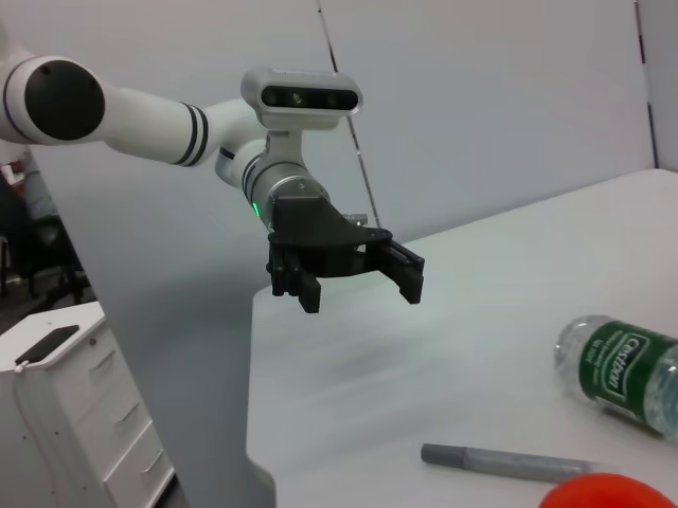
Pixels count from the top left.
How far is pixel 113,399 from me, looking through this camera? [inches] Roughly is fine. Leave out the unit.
66
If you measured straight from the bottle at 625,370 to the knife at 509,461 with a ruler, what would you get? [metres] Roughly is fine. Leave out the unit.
0.10
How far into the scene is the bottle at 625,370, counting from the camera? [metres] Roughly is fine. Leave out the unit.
0.41
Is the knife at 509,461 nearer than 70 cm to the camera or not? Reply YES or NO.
YES
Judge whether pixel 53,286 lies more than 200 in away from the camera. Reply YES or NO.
NO
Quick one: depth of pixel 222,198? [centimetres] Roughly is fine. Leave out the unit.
86
